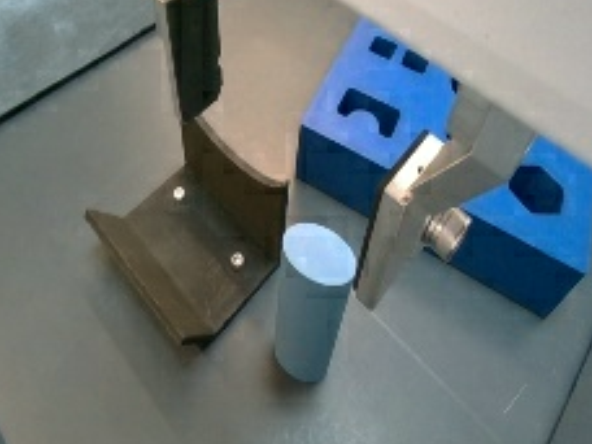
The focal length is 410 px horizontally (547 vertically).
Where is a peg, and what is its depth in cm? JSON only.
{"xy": [315, 299], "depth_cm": 22.7}
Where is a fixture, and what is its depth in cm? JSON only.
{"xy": [193, 250], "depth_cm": 33.9}
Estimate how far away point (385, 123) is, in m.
0.369
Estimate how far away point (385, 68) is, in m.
0.381
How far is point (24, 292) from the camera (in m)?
0.327
